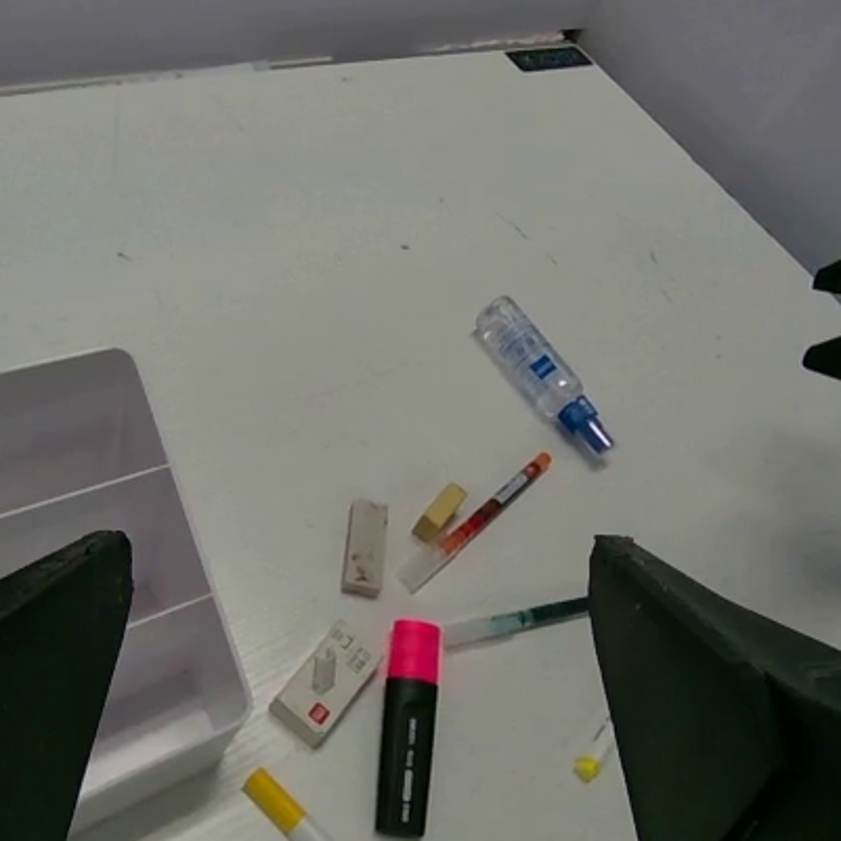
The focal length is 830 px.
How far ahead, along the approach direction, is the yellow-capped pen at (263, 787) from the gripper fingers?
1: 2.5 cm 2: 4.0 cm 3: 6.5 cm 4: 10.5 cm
2
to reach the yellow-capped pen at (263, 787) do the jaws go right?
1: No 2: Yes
1
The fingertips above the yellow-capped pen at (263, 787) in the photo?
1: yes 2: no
1
